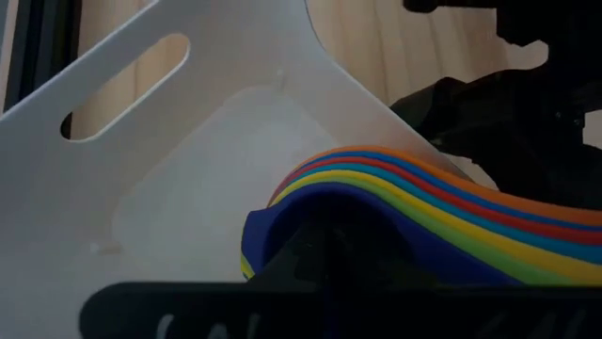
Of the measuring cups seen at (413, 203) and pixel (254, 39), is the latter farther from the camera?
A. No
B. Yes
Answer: B. Yes
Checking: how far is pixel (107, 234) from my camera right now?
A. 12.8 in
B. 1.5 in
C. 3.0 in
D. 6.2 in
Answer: D. 6.2 in
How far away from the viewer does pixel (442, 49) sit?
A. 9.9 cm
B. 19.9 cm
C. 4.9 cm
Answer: B. 19.9 cm
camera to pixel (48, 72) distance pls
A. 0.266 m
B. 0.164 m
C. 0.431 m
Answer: B. 0.164 m
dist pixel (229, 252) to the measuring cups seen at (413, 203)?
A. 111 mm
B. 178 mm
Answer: A. 111 mm
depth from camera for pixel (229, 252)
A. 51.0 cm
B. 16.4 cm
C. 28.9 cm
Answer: B. 16.4 cm
